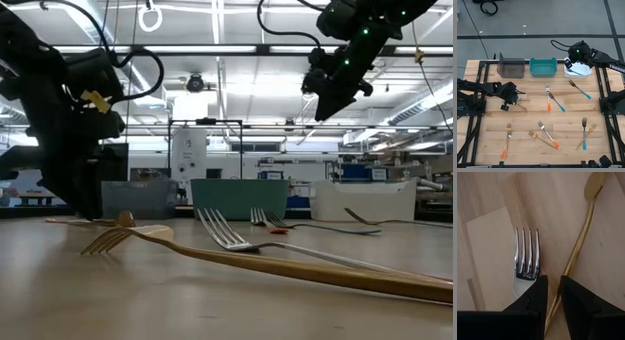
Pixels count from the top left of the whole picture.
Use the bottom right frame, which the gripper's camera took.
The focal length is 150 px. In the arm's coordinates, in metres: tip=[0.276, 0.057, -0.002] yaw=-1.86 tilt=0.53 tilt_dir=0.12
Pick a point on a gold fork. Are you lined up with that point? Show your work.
Gold fork: at (580, 242)
Spot straight below the gripper: (558, 283)
Gap right in the image ≈ 0.018 m
Gap up in the image ≈ 0.032 m
Image right, in the arm's axes = (cos(yaw), sin(yaw)) = (cos(-1.86), sin(-1.86)) = (-0.285, -0.958)
Image up, in the arm's axes = (-sin(yaw), cos(yaw)) = (0.958, -0.285)
Move = gap right * image right + gap up * image up = 0.018 * (-0.285, -0.958) + 0.032 * (0.958, -0.285) = (0.026, -0.026) m
Goal = tip + move = (0.276, 0.057) + (0.026, -0.026) = (0.302, 0.031) m
Distance to move = sqrt(0.026^2 + (-0.026)^2) = 0.037 m
Lined up (within 0.02 m)? 0.037 >= 0.02, so no
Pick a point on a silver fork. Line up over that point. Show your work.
Silver fork: at (526, 275)
Spot straight below the gripper: (558, 283)
Gap right in the image ≈ -0.026 m
Gap up in the image ≈ 0.006 m
Image right, in the arm's axes = (cos(yaw), sin(yaw)) = (cos(-1.86), sin(-1.86)) = (-0.285, -0.958)
Image up, in the arm's axes = (-sin(yaw), cos(yaw)) = (0.958, -0.285)
Move = gap right * image right + gap up * image up = -0.026 * (-0.285, -0.958) + 0.006 * (0.958, -0.285) = (0.013, 0.023) m
Goal = tip + move = (0.276, 0.057) + (0.013, 0.023) = (0.289, 0.080) m
Distance to move = sqrt(0.013^2 + 0.023^2) = 0.026 m
Lined up before moving (within 0.02 m)? 0.026 >= 0.02, so no
